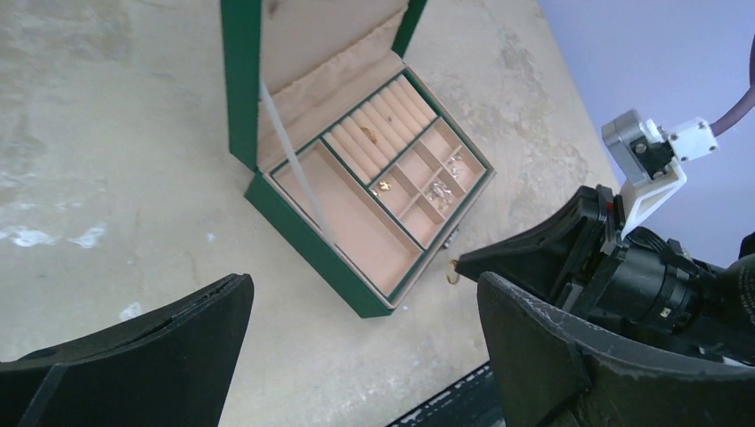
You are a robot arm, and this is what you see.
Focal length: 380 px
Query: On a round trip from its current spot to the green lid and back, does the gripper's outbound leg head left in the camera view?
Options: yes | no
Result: yes
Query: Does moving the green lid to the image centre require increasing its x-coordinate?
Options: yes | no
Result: yes
